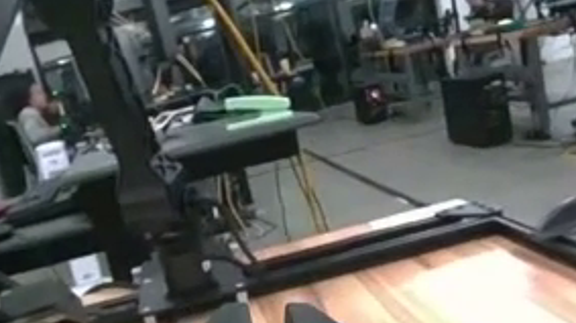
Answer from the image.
Q1. Work out how far the point at <458, 183> is from the camera's viewpoint. A rough figure will do.
A1. The estimated depth of the point at <458, 183> from the camera is 409 cm.

Q2. Work out how far the point at <365, 149> is from the camera's viewpoint. A rough figure will do.
A2. The estimated depth of the point at <365, 149> from the camera is 520 cm.

Q3. Work out how far the point at <381, 98> is from the camera's viewpoint. A rough figure will do.
A3. The estimated depth of the point at <381, 98> from the camera is 562 cm.

Q4. Work out how far the point at <210, 309> is from the camera's viewpoint. A rough figure will do.
A4. The estimated depth of the point at <210, 309> from the camera is 73 cm.

Q5. Work out how far the point at <410, 59> is from the camera's viewpoint. A rough figure will do.
A5. The estimated depth of the point at <410, 59> from the camera is 556 cm.

Q6. Work out how far the point at <45, 232> is from the camera's viewpoint. A rough figure will do.
A6. The estimated depth of the point at <45, 232> from the camera is 105 cm.

